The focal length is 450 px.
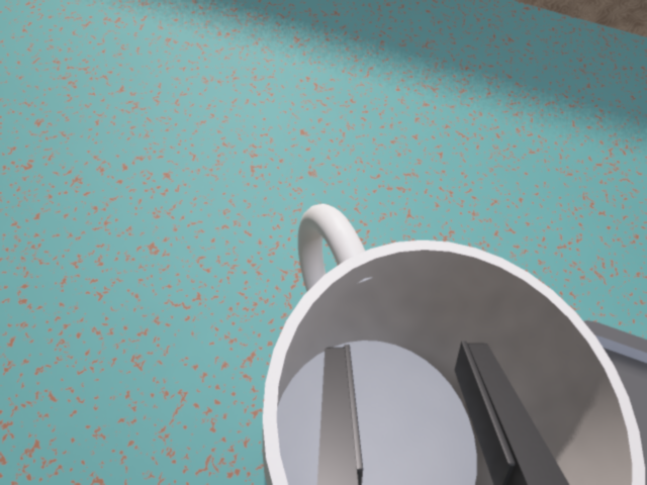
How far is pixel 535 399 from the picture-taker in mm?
145

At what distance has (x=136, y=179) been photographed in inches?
9.21

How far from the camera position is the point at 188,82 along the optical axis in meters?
0.272

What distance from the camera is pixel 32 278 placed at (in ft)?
0.661

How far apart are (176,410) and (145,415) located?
12mm

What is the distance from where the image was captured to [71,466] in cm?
16.8

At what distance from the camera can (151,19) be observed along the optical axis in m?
0.296

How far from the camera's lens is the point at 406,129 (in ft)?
0.902

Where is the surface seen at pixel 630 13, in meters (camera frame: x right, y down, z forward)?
(0.353, -0.263, 0.513)

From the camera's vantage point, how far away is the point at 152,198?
0.229m

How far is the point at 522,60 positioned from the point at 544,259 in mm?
165

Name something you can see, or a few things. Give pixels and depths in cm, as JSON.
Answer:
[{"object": "mug", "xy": [414, 358], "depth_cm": 20.1}]

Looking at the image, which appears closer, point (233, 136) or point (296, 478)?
point (296, 478)

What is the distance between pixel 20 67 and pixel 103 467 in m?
0.230

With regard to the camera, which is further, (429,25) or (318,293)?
(429,25)

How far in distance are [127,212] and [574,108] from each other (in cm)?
29.1

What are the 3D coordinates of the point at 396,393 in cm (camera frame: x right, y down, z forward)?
(3.2, 6.5, 19.2)

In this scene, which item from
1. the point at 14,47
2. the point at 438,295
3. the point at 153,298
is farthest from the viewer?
the point at 14,47
